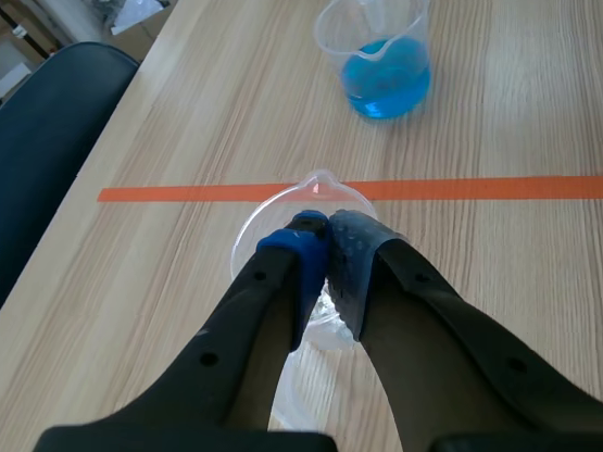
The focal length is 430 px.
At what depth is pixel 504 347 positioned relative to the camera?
67mm

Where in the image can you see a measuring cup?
[380, 48]

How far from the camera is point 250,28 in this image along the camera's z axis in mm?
573

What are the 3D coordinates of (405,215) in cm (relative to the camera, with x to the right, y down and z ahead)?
(8.0, -0.8, 33.2)

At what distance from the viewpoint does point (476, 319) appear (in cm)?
7.3

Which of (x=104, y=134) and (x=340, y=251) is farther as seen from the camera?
(x=104, y=134)

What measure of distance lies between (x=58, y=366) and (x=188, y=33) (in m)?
0.493

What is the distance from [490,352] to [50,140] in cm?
65.9

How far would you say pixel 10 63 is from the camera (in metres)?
1.984

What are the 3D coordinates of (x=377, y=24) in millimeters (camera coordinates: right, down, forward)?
(68, -181, 389)

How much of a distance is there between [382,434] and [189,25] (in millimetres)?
622

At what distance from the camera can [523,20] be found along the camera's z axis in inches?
15.71

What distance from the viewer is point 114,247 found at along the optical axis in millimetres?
438

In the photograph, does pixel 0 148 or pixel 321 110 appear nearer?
pixel 321 110

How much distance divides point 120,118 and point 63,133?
0.096 meters

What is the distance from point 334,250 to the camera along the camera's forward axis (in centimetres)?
11.9

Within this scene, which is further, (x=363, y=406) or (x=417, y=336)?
(x=363, y=406)

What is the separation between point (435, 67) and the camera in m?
0.407
